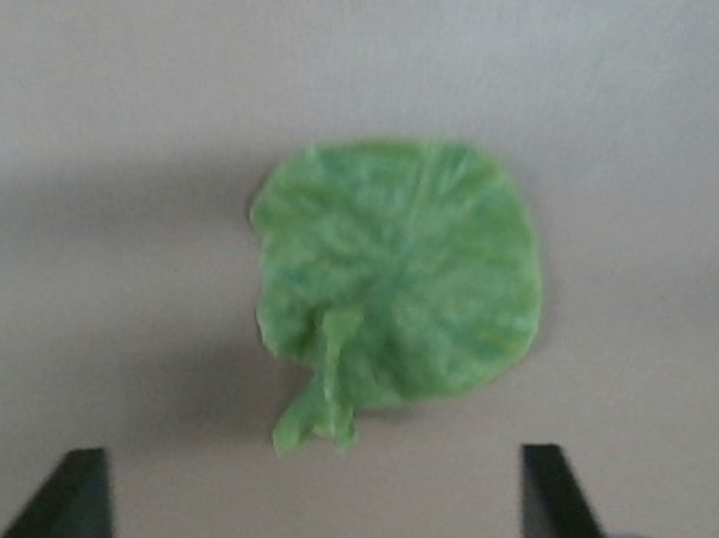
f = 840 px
how far from the leaf are the gripper tips right now
Answer:
15 cm.
